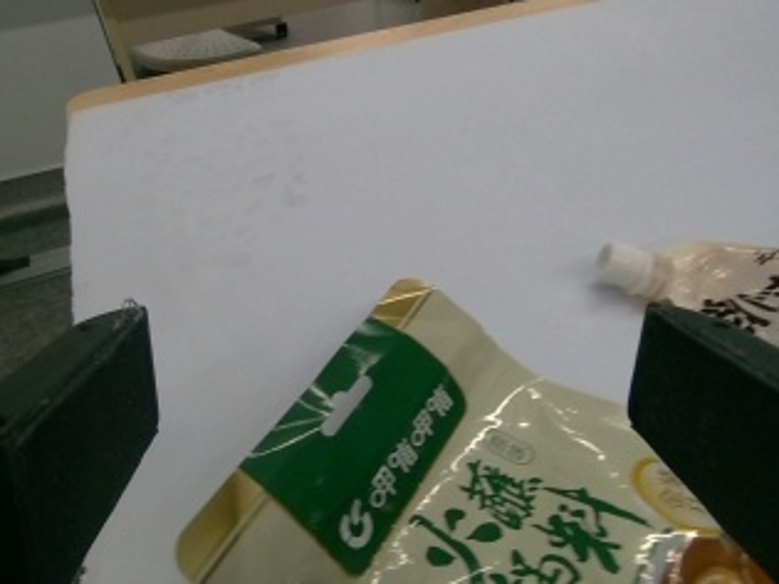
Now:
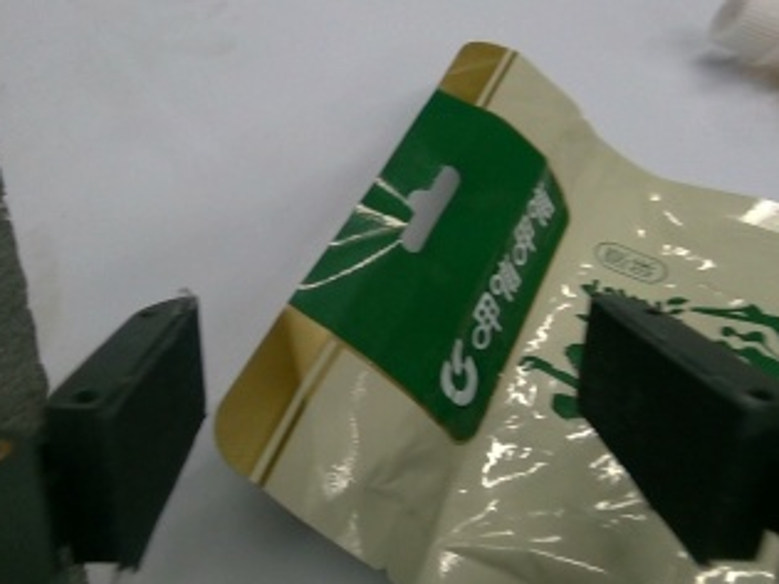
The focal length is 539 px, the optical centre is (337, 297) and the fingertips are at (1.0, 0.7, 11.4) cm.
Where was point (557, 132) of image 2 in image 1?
[462, 346]
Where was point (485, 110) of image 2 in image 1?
[402, 332]
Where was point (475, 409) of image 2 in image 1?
[368, 551]
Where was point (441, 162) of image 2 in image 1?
[359, 372]
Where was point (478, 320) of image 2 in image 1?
[376, 486]
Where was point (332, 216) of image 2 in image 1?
[285, 400]
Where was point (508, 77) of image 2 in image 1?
[425, 306]
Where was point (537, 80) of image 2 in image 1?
[449, 307]
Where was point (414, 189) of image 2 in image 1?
[336, 391]
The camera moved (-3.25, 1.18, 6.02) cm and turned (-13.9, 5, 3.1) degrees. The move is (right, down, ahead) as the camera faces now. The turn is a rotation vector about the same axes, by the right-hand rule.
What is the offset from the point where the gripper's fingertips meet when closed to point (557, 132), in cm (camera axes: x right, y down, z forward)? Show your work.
Same point in image 1: (462, 346)
Lens distortion: small
With the camera's turn undone = (462, 346) rotated by (13.9, -5, -3.1) degrees = (413, 209)
Shift in x = 413 − 557 = -144 px
Pixels from centre = 413 − 337 = 76 px
Depth = (focal length × move right − pixels from centre × move ahead) / shift = (539 × (-3.25) − 76 × 6.02) / (-144) = (-1751.75 − 457.52) / (-144) = -2209.27 / (-144) = 15.3 cm
Right of the camera = (x − centre x) × depth / focal length = (557 − 337) × 15.3 / 539 = 6.2 cm
Down from the camera = (y − centre y) × depth / focal length = (132 − 297) × 15.3 / 539 = -4.7 cm
From the fingertips = (right, down, depth) − fingertips = (6.2, -4.7, 15.3) − (1.0, 0.7, 11.4) = (5.2, -5.4, 3.9) cm
If I closed now, would that point be between the fingertips? no
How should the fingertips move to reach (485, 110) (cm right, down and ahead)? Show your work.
Same point in image 1: (402, 332)
Lens distortion: small
With the camera's turn undone = (402, 332) rotated by (13.9, -5, -3.1) degrees = (353, 198)
Shift in x = 353 − 485 = -132 px
Pixels from centre = 353 − 337 = 16 px
Depth = (focal length × move right − pixels from centre × move ahead) / shift = (539 × (-3.25) − 16 × 6.02) / (-132) = (-1751.75 − 96.32) / (-132) = -1848.07 / (-132) = 14.0 cm
Right of the camera = (x − centre x) × depth / focal length = (485 − 337) × 14.0 / 539 = 3.8 cm
Down from the camera = (y − centre y) × depth / focal length = (110 − 297) × 14.0 / 539 = -4.9 cm
From the fingertips = (right, down, depth) − fingertips = (3.8, -4.9, 14.0) − (1.0, 0.7, 11.4) = (2.8, -5.6, 2.6) cm
If I closed now, would that point be between the fingertips? no
